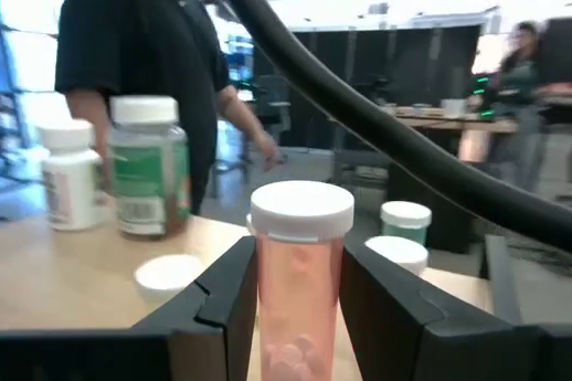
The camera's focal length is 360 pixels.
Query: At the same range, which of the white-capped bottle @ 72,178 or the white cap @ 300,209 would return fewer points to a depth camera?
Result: the white cap
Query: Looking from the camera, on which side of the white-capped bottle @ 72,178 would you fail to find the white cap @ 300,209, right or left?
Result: left
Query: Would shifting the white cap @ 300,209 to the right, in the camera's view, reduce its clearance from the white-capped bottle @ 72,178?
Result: no
